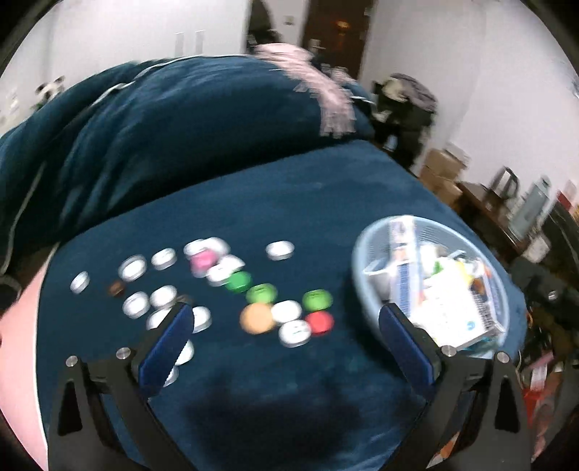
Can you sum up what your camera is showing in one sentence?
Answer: Bottle caps in several colours are scattered on dark blue bedding beside a round basket full of packets, with my black gripper fingers in the foreground.
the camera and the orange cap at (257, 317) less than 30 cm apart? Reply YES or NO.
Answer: YES
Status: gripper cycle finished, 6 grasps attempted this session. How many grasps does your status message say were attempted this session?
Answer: 6 grasps
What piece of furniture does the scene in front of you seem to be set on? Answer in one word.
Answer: Bed
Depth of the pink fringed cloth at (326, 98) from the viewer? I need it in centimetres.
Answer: Maybe 57.3 cm.
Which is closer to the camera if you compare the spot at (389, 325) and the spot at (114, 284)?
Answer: It looks like the spot at (389, 325) is nearer.
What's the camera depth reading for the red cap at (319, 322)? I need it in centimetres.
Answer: About 25.6 cm.
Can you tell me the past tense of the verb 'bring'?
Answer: Brought
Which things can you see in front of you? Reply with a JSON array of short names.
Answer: ["bottle caps", "round basket", "blue bedding", "pink cloth", "cardboard box", "gripper fingers"]
